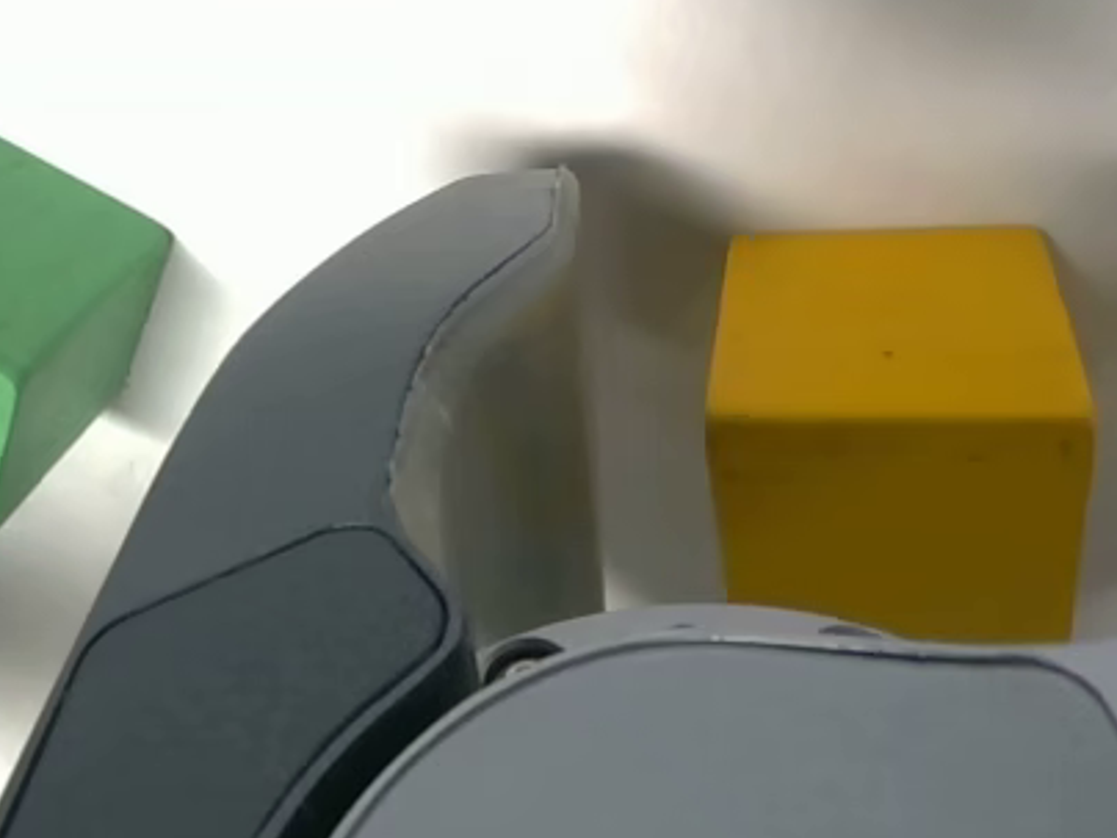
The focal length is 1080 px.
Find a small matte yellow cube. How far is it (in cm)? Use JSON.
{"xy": [899, 410], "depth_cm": 11.6}
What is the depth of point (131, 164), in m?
0.17
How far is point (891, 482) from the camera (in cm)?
11.8
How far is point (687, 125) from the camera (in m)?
0.14
